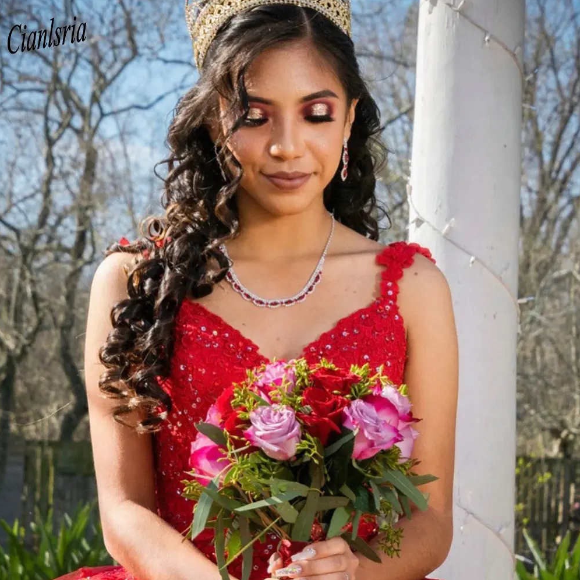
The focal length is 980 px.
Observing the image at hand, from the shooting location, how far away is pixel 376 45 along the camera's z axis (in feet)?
31.2

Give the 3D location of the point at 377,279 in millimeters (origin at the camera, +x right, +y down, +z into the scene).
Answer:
(276, -34, 3092)

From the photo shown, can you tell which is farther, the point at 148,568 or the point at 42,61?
the point at 42,61

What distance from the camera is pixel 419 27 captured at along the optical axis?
3.31 metres

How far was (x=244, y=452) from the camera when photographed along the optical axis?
212 cm

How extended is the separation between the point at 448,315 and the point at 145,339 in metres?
0.93

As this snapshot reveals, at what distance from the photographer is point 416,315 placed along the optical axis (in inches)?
119

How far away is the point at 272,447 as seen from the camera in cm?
203

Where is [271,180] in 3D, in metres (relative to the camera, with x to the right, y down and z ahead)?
(-0.05, -0.31, 2.81)

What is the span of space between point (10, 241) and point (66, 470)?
2.37 m

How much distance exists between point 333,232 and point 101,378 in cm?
89

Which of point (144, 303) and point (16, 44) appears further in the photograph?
point (16, 44)

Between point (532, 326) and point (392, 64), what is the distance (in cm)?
306

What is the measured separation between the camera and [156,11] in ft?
31.2

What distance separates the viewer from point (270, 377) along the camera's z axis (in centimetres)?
220

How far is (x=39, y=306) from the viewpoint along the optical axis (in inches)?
398

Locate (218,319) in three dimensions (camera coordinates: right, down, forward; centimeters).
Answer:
(-22, 9, 296)

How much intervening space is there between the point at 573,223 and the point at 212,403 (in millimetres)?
7893

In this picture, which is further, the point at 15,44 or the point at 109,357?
the point at 15,44

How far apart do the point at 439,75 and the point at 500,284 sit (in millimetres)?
703

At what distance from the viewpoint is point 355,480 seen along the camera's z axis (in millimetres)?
2145
